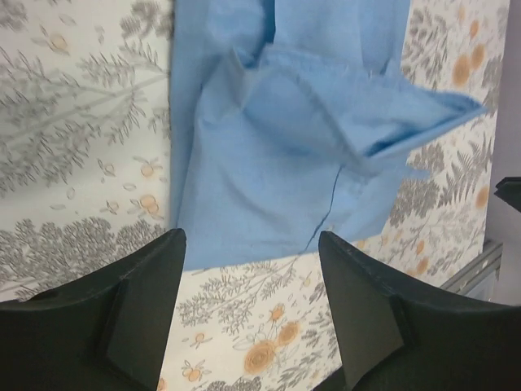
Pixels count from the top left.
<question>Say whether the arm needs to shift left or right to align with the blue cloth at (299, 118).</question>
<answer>right</answer>
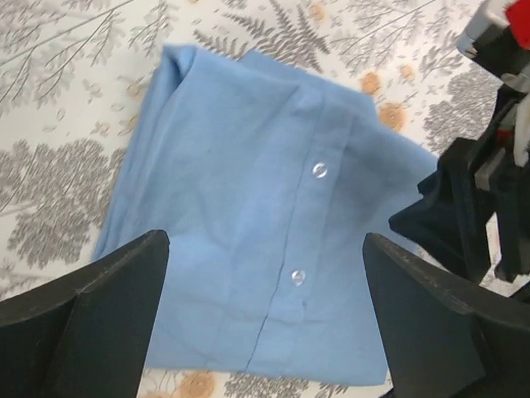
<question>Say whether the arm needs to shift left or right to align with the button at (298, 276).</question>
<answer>right</answer>
